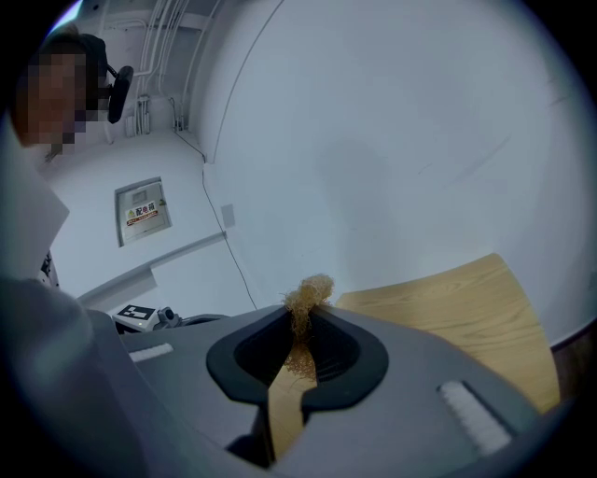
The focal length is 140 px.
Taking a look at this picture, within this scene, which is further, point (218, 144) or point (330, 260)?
point (218, 144)

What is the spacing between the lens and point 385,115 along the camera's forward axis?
0.268 metres

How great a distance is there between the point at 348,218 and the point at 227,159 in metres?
0.897

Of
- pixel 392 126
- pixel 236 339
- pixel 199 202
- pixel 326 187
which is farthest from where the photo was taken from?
pixel 199 202

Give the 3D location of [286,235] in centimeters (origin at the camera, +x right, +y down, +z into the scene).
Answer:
(-7.1, 0.2, 68.9)

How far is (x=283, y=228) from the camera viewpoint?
68.8cm

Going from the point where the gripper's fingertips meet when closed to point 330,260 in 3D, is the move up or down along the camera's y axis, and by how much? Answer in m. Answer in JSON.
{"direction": "down", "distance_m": 0.049}

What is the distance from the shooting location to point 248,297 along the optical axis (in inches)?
38.35

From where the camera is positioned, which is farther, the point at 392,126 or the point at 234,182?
the point at 234,182

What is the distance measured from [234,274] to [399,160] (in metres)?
1.130

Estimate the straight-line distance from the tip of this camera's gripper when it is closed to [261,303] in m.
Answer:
1.063

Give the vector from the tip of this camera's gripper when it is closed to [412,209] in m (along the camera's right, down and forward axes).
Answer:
(0.311, -0.123, 0.217)

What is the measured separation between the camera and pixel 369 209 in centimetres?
40.4

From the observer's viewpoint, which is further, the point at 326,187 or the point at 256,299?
the point at 256,299

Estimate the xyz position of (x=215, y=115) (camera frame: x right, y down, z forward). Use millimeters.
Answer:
(-637, -897, 767)

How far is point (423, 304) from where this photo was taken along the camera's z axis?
0.891ft

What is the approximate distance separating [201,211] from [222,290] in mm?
625

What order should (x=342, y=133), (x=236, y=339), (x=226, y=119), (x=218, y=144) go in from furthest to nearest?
(x=218, y=144) → (x=226, y=119) → (x=342, y=133) → (x=236, y=339)

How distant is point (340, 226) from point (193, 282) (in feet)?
3.283

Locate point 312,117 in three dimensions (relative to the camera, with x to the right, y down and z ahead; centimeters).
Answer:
(3.6, -40.2, 39.7)

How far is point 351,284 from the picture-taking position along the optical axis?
0.543m

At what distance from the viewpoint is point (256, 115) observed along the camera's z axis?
543 mm

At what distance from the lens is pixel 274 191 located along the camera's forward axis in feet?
2.107

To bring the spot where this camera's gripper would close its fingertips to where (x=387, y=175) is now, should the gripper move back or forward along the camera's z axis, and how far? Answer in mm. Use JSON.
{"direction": "forward", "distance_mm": 229}

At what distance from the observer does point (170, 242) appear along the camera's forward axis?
773mm

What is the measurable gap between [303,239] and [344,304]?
320 millimetres

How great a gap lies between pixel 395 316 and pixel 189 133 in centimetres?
213.0
